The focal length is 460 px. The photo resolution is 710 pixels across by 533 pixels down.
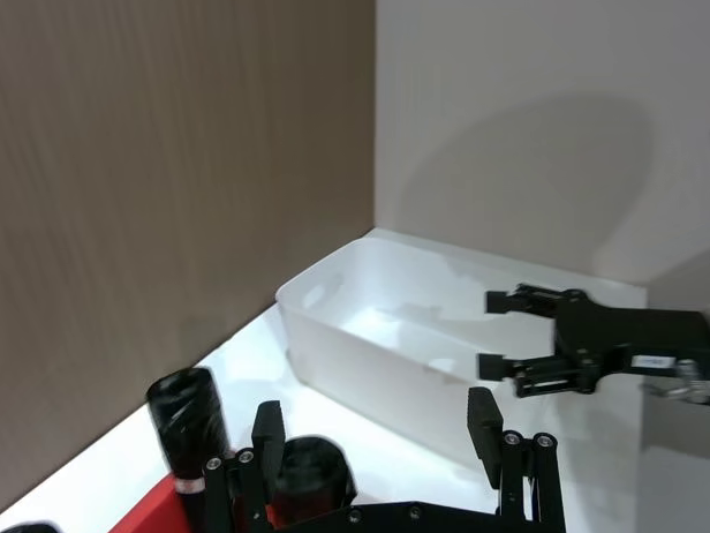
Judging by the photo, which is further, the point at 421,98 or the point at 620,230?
the point at 421,98

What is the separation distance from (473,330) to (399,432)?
18.0cm

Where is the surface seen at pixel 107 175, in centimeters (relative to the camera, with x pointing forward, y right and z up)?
(42.4, -23.3, 8.5)

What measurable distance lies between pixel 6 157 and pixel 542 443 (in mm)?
414

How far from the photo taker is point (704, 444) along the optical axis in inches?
20.11

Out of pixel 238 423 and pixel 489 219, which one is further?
pixel 489 219

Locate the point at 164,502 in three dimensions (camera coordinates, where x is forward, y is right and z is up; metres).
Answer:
(0.348, -0.146, -0.181)

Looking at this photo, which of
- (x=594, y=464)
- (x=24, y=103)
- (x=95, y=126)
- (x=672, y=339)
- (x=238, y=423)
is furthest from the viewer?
(x=238, y=423)

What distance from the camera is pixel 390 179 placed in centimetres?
86.2

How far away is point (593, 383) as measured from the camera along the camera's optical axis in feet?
0.955

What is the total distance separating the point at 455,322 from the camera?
1.983ft

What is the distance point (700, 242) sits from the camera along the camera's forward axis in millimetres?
638

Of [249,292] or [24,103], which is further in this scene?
[249,292]

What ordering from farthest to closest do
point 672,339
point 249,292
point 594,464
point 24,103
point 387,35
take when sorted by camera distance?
point 387,35 > point 249,292 > point 594,464 > point 24,103 > point 672,339

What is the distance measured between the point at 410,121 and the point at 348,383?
494 mm

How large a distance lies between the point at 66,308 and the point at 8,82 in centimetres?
19.6

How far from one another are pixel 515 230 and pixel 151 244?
57.1cm

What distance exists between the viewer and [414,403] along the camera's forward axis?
17.37 inches

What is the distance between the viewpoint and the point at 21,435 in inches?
16.30

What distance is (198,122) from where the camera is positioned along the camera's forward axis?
0.499 meters

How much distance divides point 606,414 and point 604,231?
0.315 m

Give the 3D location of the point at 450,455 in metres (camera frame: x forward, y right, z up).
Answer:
(0.451, 0.094, -0.187)

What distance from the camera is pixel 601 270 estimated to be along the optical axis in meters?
0.727
